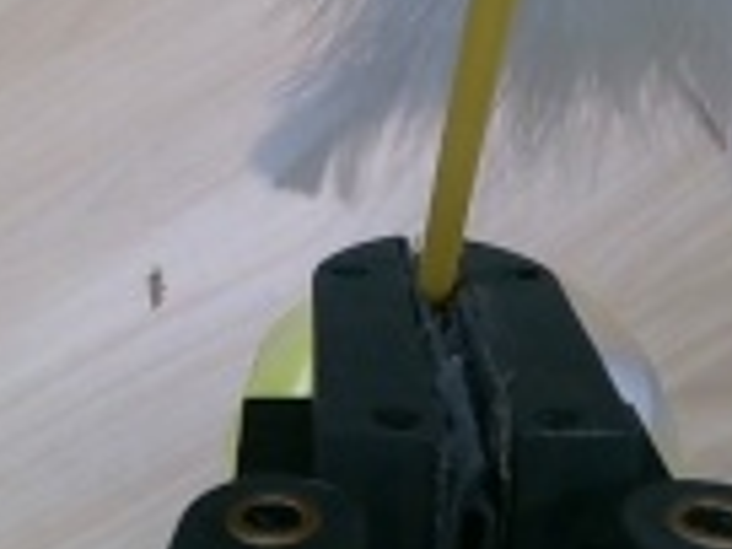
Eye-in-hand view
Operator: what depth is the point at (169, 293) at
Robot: 43 centimeters from the camera.
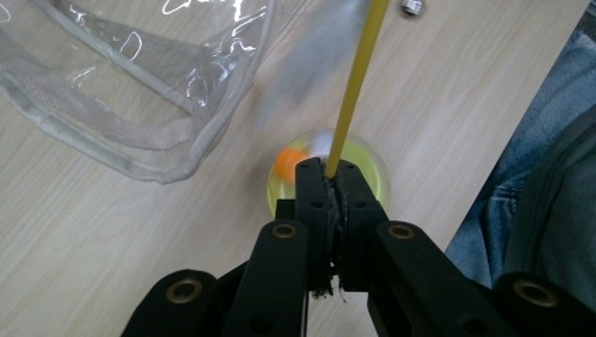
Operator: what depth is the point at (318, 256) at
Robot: 9 centimeters from the camera.
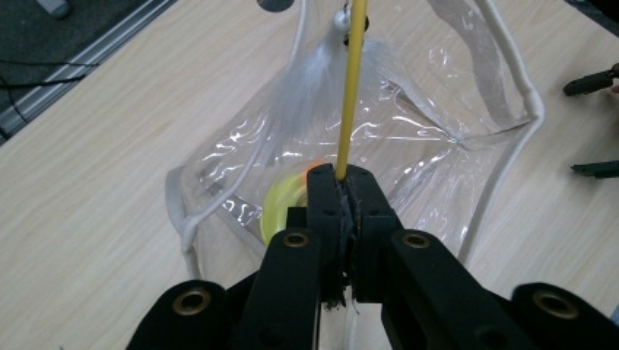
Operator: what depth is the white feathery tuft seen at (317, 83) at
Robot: 37 centimeters from the camera.
